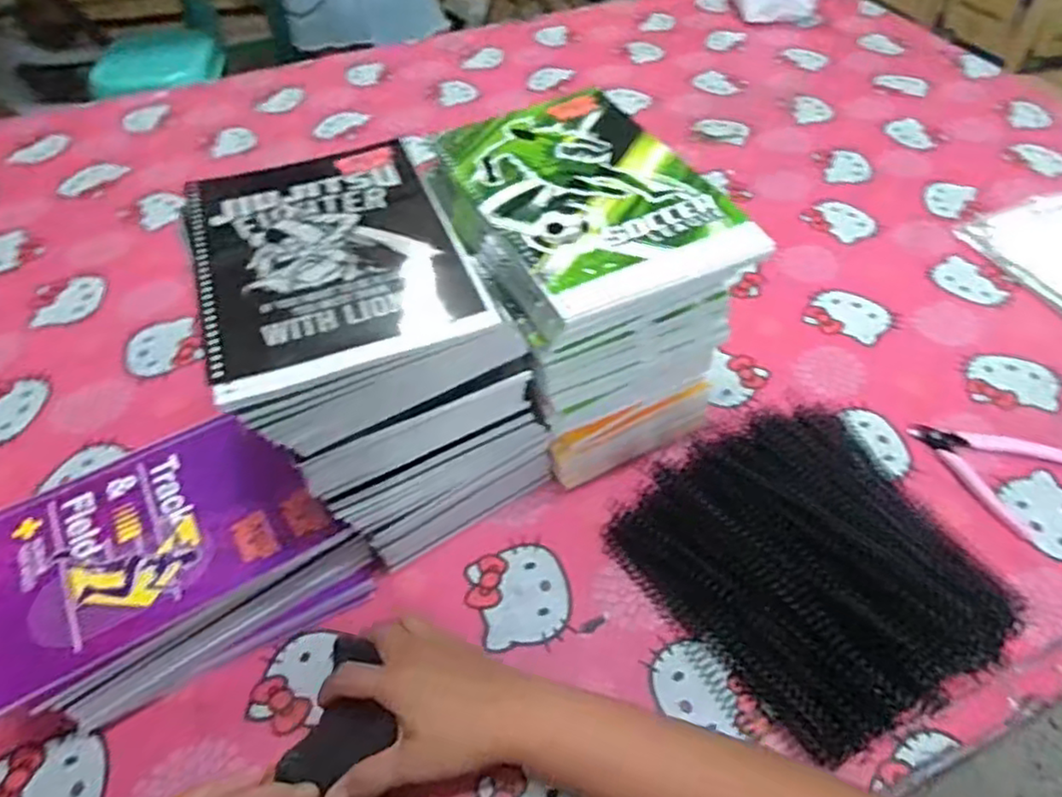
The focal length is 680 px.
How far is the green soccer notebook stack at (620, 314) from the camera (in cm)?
53.6
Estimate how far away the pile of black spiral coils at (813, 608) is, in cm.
48.0
